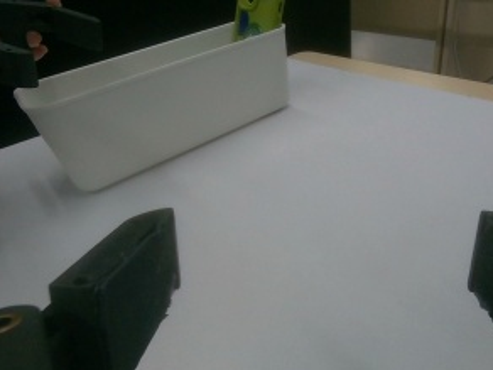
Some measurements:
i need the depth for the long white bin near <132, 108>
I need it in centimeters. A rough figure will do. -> ~34 centimeters.
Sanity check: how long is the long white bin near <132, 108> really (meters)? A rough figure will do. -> ~0.26 meters.
